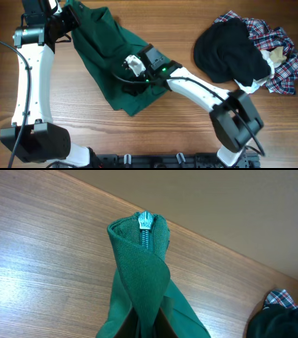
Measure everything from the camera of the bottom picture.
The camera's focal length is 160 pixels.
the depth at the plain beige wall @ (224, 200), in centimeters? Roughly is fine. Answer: 37 cm.
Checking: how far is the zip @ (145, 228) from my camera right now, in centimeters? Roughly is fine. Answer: 12 cm.
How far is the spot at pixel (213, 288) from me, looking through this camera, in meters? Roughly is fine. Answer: 0.48 m.
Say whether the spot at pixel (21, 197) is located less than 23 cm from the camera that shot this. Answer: No.
